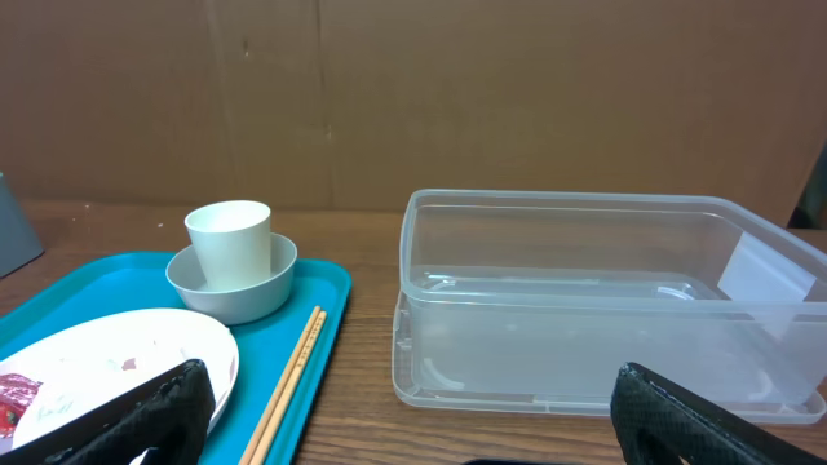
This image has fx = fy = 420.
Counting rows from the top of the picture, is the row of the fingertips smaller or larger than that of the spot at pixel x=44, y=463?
smaller
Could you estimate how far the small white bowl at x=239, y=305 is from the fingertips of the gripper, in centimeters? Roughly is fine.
31 centimeters
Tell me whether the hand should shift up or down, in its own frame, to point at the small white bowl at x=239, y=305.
down
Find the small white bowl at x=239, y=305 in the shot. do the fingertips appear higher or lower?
lower
